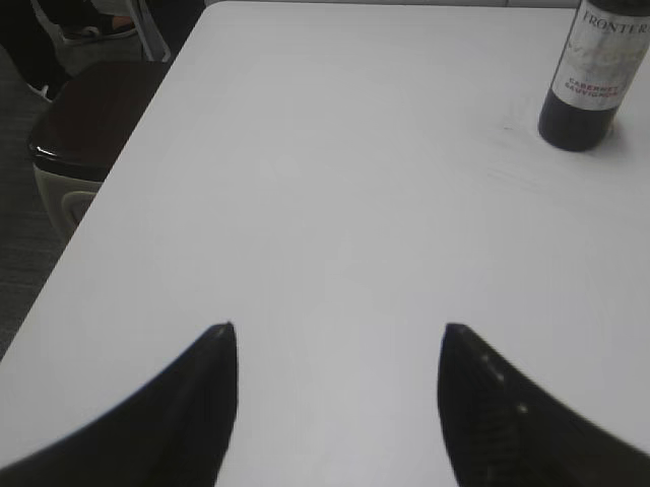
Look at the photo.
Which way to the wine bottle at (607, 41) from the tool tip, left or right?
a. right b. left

a

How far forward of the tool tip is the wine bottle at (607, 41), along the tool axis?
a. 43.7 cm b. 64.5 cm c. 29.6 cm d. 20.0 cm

c

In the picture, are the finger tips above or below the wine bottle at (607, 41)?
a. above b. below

b

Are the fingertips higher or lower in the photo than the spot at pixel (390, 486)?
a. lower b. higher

b

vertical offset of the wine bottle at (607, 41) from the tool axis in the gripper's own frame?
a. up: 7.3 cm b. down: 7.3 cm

a

